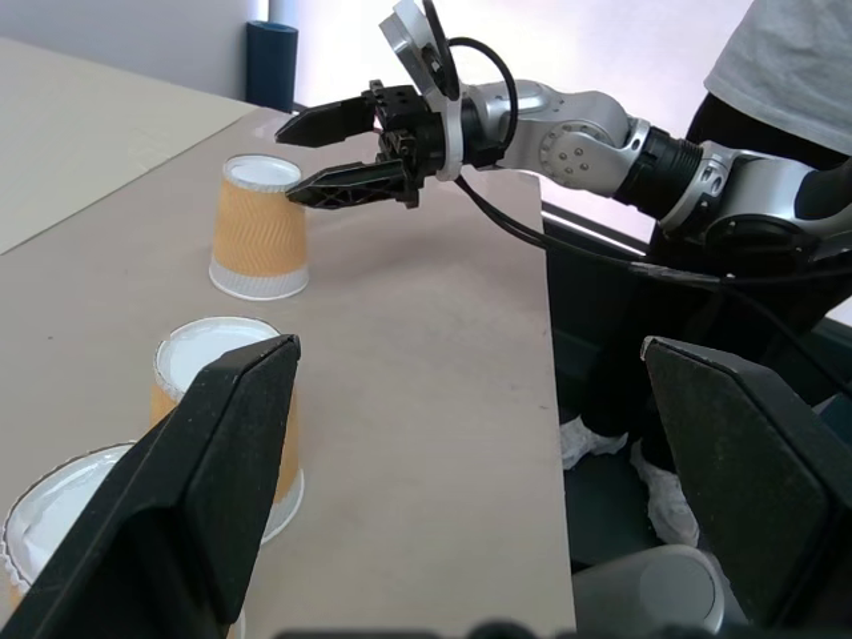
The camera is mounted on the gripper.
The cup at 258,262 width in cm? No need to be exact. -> approximately 6 cm
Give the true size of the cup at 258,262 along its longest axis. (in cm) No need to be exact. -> approximately 10 cm
